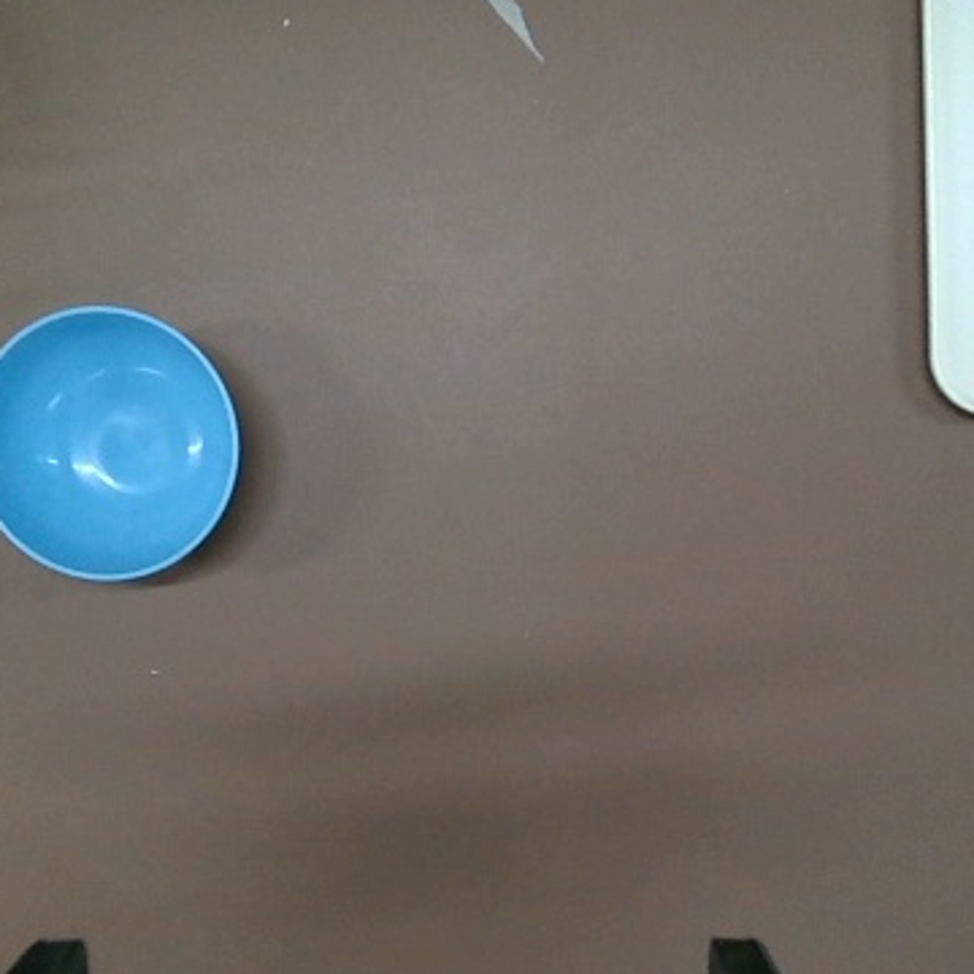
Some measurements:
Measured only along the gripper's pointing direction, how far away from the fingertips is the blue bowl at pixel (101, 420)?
39.4 centimeters

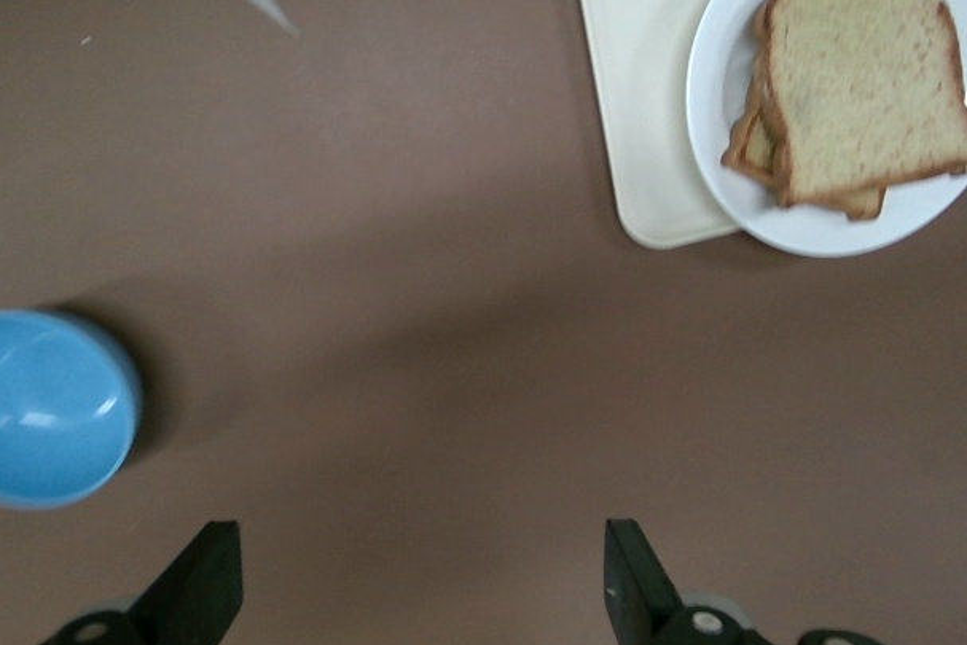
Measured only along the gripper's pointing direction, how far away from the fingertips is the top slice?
22.2 centimeters

